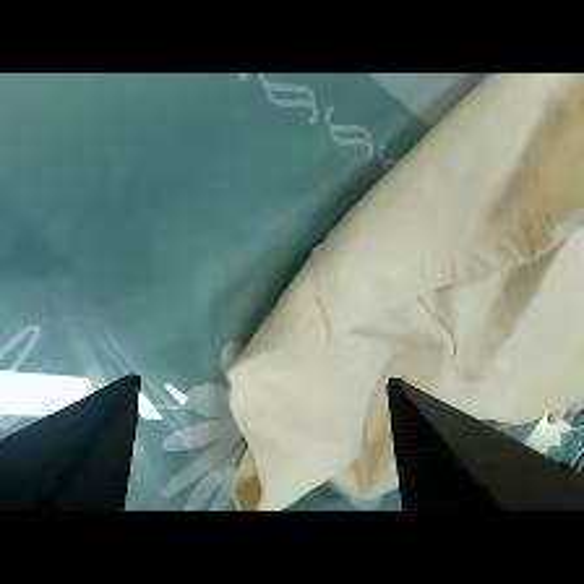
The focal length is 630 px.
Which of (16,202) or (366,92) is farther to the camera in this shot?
(366,92)

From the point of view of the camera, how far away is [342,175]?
0.24 m

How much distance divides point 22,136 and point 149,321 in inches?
3.03

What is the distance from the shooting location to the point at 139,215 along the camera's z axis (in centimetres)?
18.5

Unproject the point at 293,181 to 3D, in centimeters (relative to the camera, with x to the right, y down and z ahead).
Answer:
(0.8, -4.3, 22.4)

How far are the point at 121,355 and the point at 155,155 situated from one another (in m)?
0.07

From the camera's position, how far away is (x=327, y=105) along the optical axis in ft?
0.71

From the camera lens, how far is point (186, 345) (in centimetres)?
22.7

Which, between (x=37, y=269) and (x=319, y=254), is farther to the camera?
(x=319, y=254)

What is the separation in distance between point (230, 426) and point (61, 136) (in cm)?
15.1

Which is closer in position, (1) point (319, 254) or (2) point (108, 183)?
(2) point (108, 183)

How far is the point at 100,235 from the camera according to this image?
0.18 meters

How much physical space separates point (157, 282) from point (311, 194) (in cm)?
7.0

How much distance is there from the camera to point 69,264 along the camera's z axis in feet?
0.58

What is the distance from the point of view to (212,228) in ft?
0.68

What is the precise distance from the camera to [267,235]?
0.23 m

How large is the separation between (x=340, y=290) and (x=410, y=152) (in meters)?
0.06

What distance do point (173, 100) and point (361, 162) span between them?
9.5cm

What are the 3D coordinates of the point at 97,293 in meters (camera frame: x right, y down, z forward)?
(-0.052, -0.003, 0.188)

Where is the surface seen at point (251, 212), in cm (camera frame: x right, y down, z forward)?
(-0.7, -3.1, 21.7)

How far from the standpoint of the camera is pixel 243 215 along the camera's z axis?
214mm
